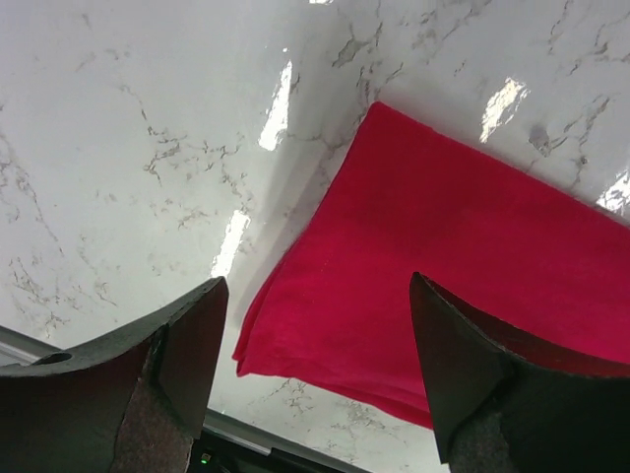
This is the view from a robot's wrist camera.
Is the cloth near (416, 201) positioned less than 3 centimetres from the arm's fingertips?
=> Nope.
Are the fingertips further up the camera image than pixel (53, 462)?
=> Yep.
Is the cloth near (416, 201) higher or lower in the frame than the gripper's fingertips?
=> Higher.
